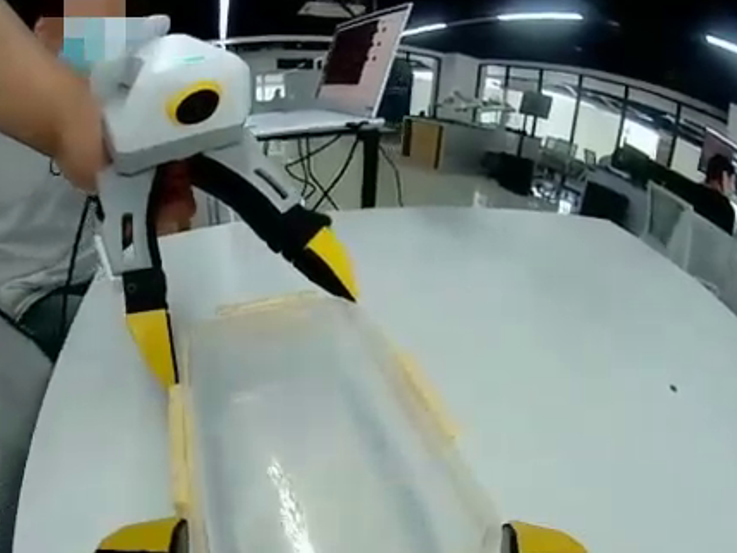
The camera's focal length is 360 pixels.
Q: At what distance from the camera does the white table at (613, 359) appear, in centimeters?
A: It's about 31.9 cm away.
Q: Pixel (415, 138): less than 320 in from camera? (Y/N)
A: Y
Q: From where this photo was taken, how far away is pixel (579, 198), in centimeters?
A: Around 395.7 cm.
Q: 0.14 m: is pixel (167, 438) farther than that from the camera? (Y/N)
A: Y
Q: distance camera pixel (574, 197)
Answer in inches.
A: Estimated at 160.4 in.
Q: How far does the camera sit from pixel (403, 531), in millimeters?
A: 134 mm.
